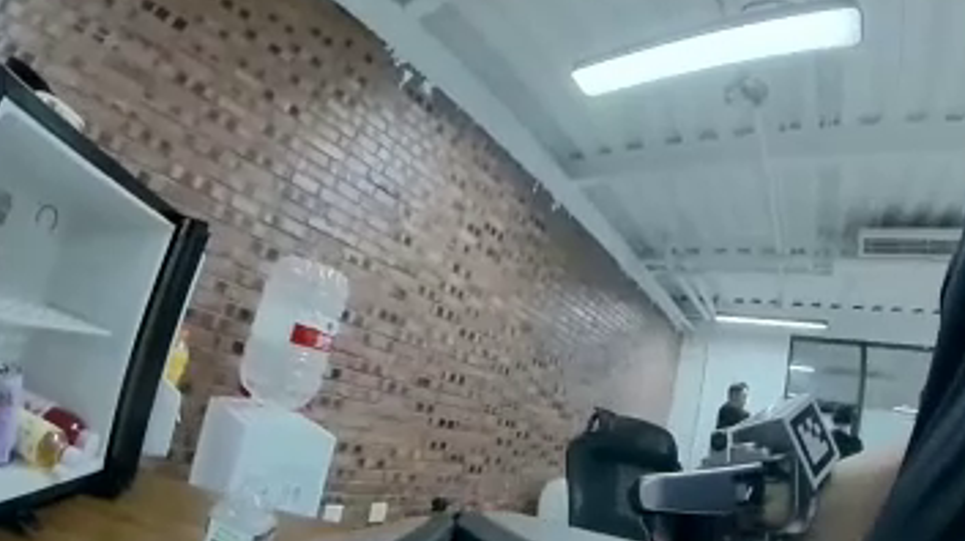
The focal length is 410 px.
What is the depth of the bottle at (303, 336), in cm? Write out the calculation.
Actual size: about 23.5 cm
Endpoints: (256, 322), (332, 345)
Size in the image = sqrt((332 - 256)^2 + (345 - 322)^2) = 79 px
Distance = focal length * actual size / size in the image = 410 * 23.5 / 79 = 122.0 cm
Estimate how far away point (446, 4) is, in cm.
184.7
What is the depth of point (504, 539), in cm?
9.1
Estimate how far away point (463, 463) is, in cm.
229.7
